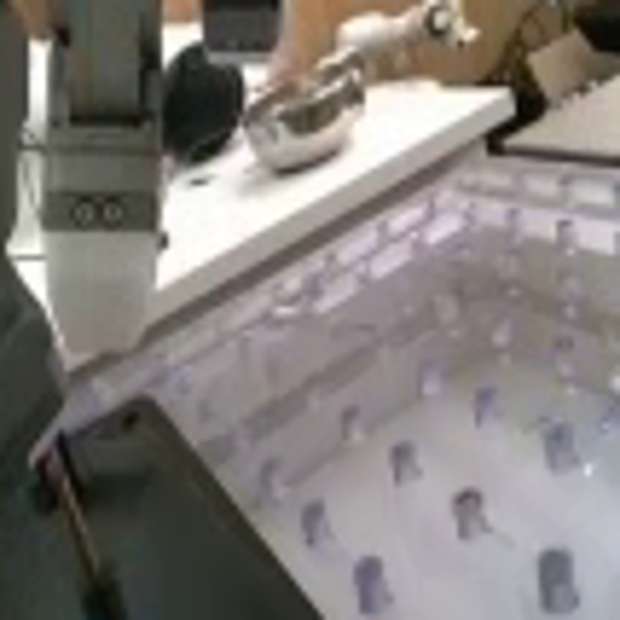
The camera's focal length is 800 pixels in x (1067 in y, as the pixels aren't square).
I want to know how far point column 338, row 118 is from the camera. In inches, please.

I'd estimate 28.5 in.

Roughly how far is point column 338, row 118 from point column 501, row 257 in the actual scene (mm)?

~465 mm

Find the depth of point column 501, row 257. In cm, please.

Somewhere near 27.6 cm.

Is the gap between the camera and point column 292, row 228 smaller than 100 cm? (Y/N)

Y

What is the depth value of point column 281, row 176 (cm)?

Depth: 73.5 cm.

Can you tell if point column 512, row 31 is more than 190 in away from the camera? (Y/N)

N

